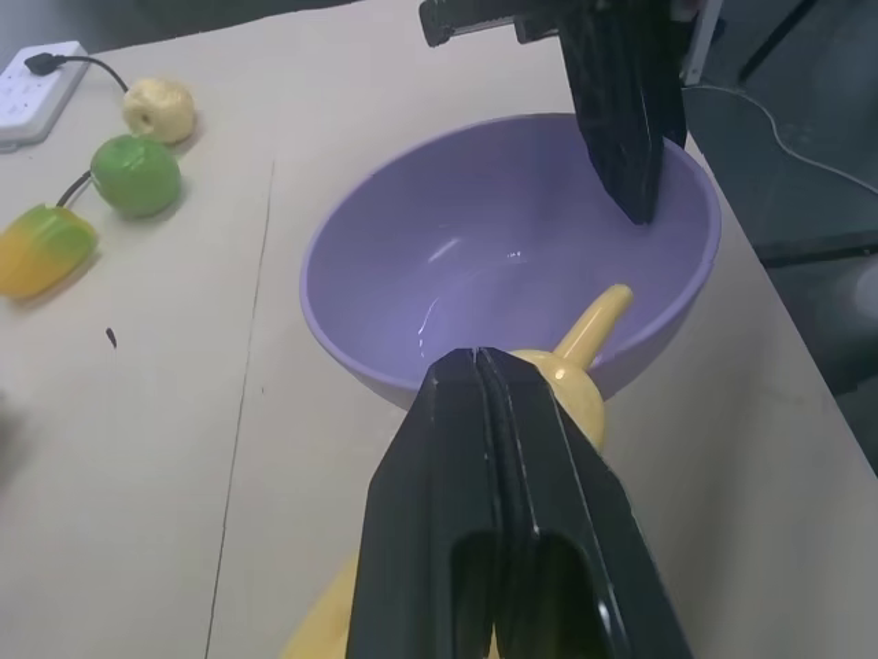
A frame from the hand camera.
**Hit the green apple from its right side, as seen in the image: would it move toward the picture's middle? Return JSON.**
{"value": "no"}

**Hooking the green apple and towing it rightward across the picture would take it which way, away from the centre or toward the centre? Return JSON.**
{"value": "toward the centre"}

